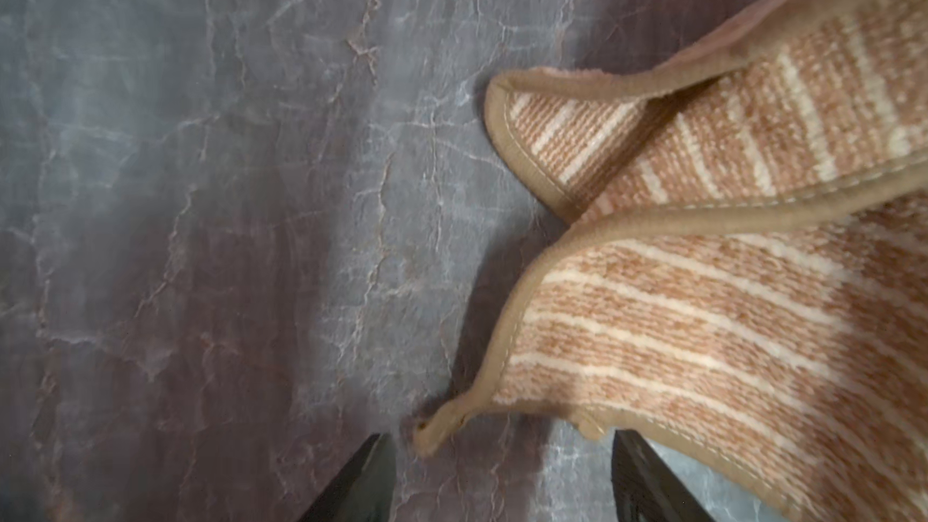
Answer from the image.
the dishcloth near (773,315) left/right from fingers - 3.1 in right
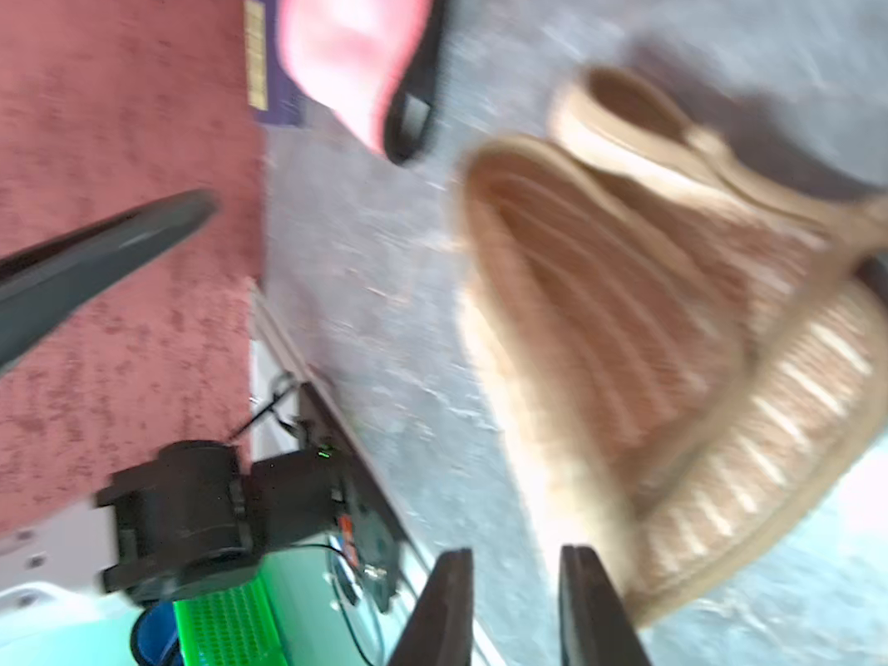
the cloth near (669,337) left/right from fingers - 1.9 in right
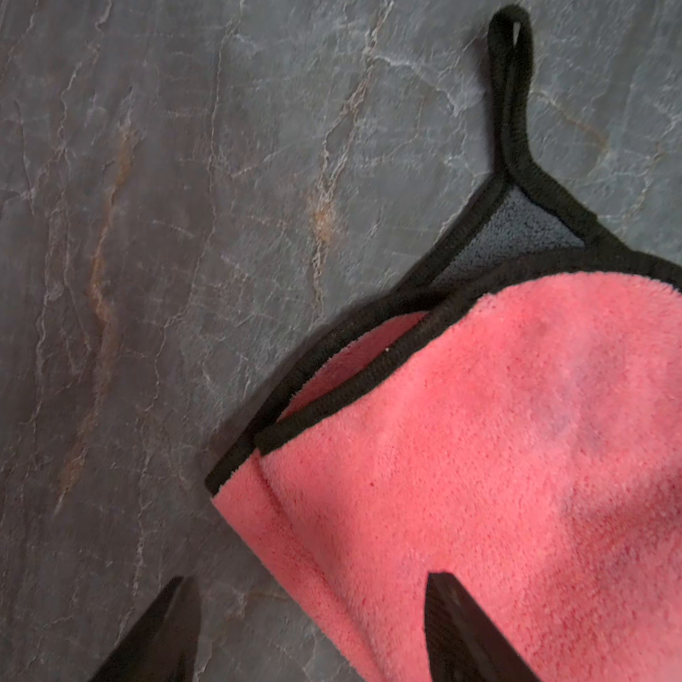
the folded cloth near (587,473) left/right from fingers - 3.6 in right
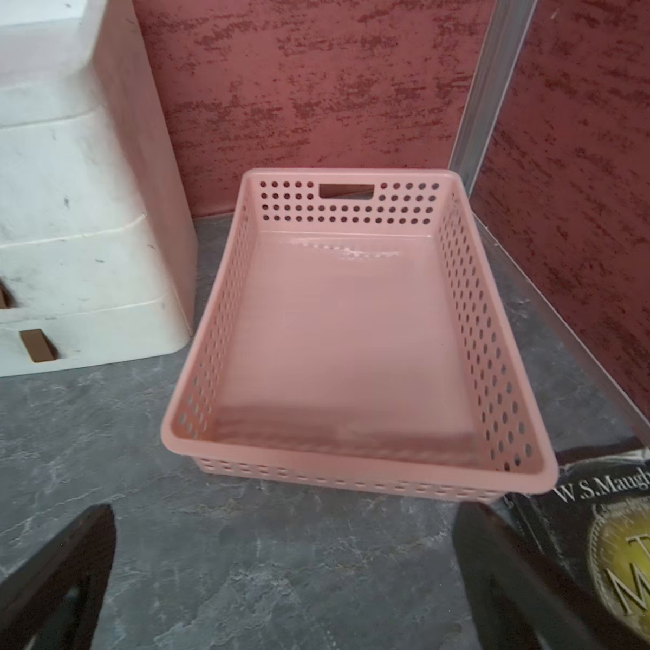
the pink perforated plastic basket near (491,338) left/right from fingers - 6.9 in right
